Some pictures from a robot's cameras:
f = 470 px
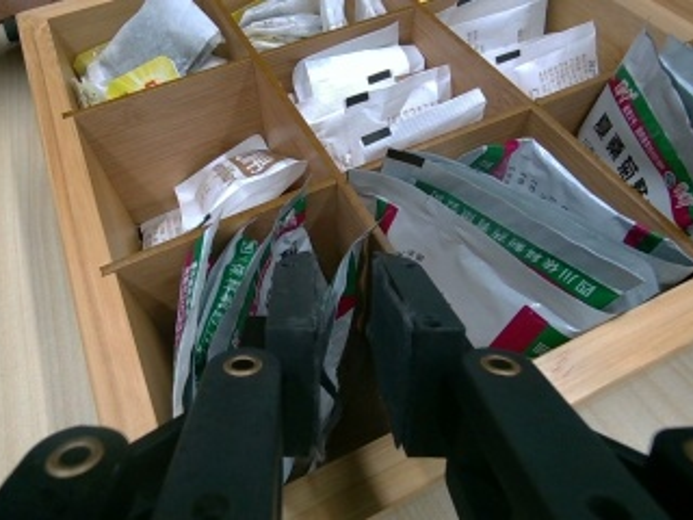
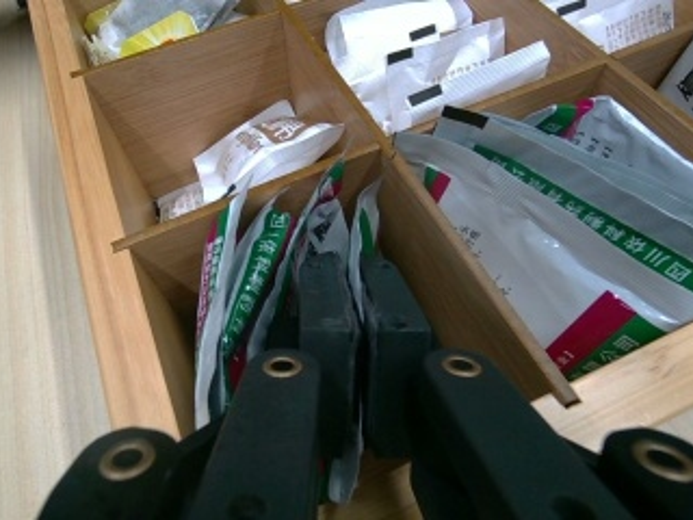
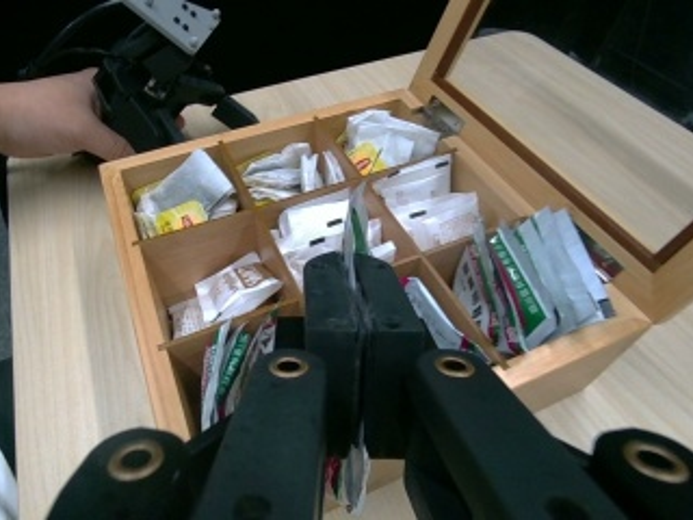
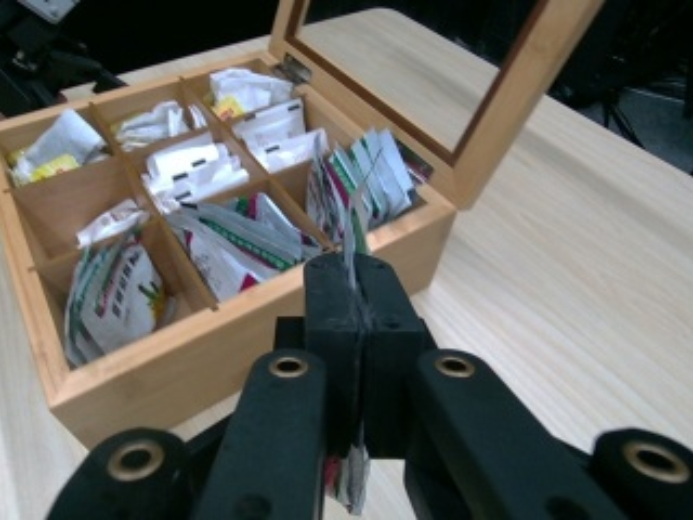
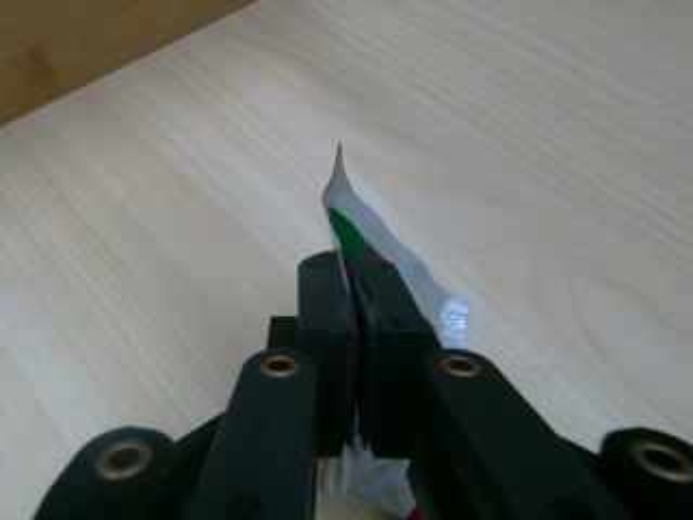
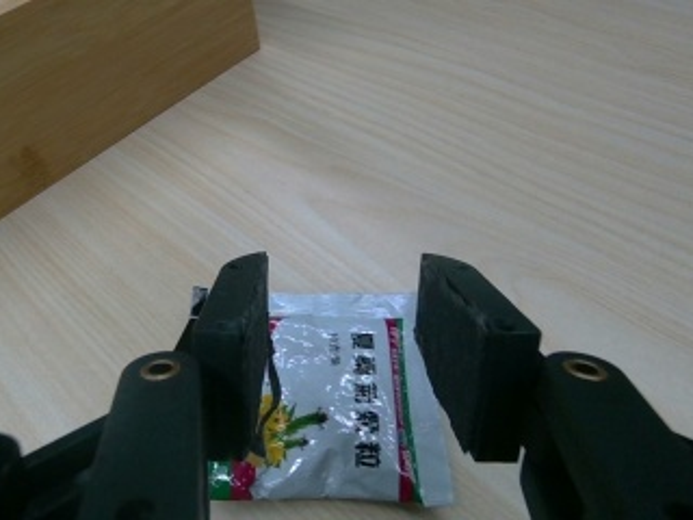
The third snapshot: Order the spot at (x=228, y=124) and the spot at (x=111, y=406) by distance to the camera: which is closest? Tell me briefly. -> The spot at (x=111, y=406) is nearer the lens.
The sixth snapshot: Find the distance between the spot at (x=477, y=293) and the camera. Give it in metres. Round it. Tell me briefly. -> 0.08 m from the camera.
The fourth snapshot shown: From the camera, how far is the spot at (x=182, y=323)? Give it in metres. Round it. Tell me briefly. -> Its depth is about 0.21 m.
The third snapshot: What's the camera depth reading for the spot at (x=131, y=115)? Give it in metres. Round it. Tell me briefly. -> Around 0.32 m.
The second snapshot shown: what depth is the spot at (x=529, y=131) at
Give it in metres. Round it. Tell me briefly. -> 0.11 m, roughly.
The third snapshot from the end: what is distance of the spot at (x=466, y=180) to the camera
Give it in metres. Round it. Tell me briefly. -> Approximately 0.28 m.
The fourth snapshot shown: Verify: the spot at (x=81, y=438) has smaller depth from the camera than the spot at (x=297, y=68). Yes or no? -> yes
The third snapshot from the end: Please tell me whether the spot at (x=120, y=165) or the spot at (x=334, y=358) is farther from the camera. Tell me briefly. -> The spot at (x=120, y=165) is further away.
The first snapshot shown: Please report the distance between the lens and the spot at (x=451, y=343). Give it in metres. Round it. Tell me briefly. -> Around 0.07 m.
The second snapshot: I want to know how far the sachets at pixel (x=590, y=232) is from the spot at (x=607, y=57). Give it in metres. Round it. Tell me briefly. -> Roughly 0.06 m.
